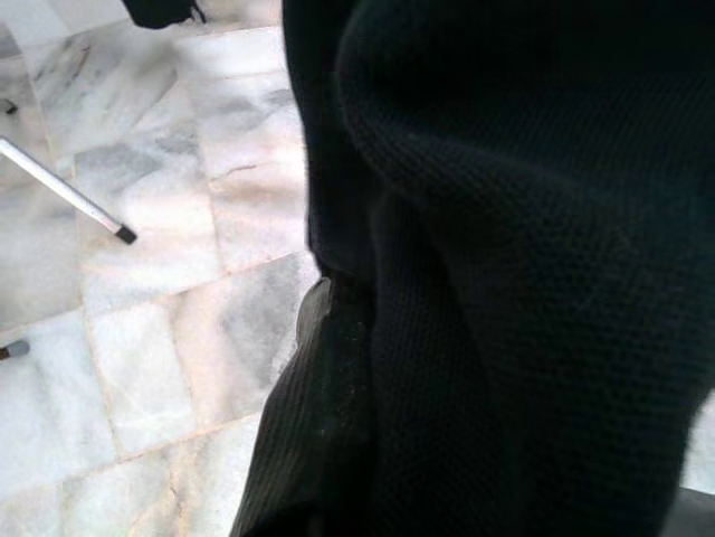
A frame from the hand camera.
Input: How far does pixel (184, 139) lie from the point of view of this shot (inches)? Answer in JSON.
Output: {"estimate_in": 34.7}
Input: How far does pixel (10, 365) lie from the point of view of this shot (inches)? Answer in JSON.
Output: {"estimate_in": 30.7}
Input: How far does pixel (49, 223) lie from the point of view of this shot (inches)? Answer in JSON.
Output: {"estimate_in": 33.5}
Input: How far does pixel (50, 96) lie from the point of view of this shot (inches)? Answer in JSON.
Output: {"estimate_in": 36.8}
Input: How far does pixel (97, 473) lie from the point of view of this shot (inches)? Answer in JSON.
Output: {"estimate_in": 28.1}
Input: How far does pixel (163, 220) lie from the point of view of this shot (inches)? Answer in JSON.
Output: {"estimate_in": 32.9}
